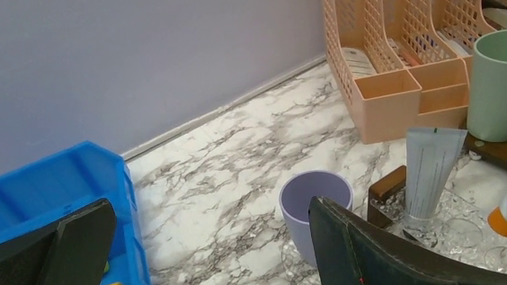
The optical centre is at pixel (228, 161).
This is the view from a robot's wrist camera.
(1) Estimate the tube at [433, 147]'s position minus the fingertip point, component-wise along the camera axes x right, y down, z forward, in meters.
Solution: [0.203, -0.031, 0.183]
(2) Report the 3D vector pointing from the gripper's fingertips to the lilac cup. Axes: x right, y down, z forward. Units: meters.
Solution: [0.101, 0.010, 0.266]
